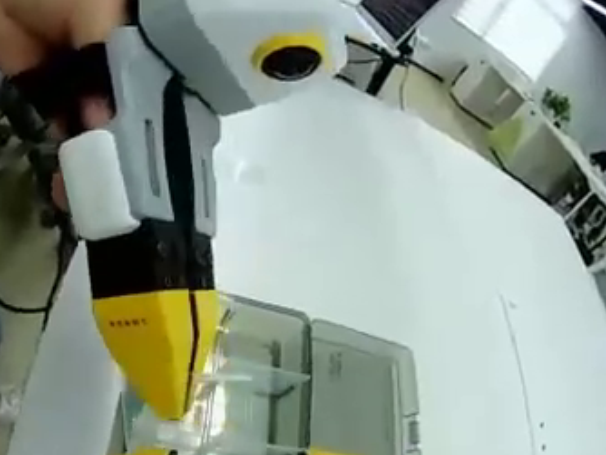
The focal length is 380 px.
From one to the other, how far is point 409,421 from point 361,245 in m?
0.217

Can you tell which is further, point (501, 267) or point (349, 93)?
point (349, 93)

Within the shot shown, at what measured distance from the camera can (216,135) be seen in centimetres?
17.1

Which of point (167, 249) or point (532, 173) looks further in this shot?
point (532, 173)

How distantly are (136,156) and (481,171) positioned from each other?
3.073 ft

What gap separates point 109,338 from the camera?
0.103m

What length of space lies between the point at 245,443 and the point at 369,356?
5.35 inches

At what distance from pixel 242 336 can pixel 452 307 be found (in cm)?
29.9

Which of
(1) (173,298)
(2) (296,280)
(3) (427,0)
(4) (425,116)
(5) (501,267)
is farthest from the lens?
(4) (425,116)

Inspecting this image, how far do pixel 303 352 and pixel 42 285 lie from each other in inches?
40.17

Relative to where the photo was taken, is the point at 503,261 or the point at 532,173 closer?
the point at 503,261

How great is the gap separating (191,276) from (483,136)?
4614 millimetres

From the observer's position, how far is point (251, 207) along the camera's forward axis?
41.6 centimetres

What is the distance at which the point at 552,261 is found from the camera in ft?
2.595

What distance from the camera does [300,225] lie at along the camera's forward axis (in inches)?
16.99

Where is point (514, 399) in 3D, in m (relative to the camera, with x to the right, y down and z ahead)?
(0.298, 0.212, 0.423)

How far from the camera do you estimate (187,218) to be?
13.8 cm

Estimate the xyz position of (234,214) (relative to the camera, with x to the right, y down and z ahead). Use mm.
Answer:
(-71, -14, 398)

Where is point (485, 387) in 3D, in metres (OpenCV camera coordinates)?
(0.236, 0.184, 0.409)

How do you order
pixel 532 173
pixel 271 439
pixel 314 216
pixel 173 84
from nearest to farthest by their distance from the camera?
pixel 173 84
pixel 271 439
pixel 314 216
pixel 532 173

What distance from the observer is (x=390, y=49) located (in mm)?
796

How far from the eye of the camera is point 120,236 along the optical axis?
0.333 feet

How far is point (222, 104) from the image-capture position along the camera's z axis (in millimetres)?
157
